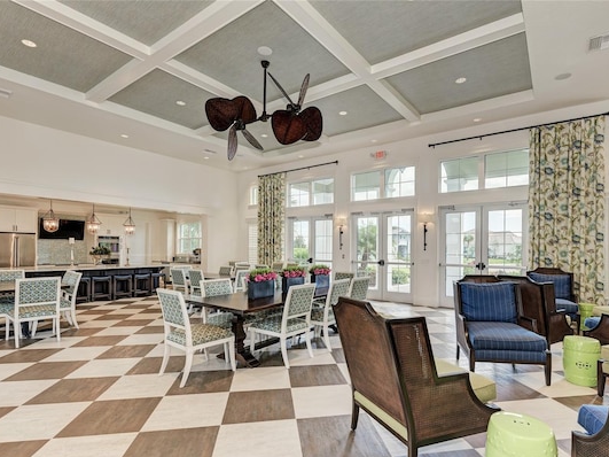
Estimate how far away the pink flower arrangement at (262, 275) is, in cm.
409.0
